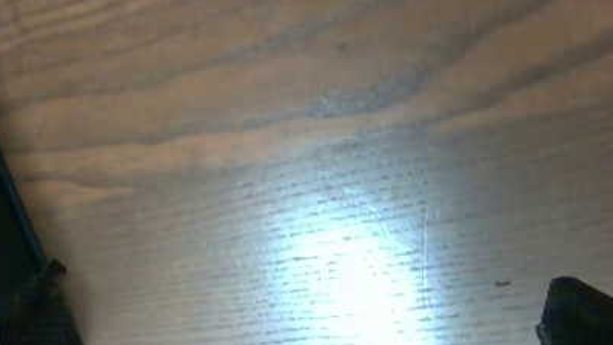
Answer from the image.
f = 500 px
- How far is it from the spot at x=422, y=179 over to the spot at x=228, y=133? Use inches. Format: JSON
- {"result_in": 3.3}
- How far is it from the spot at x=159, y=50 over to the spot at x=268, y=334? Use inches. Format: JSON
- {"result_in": 5.6}
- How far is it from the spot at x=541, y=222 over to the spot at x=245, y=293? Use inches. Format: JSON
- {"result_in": 5.3}
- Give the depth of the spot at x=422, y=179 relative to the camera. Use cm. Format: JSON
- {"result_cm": 20.2}
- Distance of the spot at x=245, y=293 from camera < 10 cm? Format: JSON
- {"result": false}
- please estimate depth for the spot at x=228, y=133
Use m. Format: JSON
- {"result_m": 0.216}
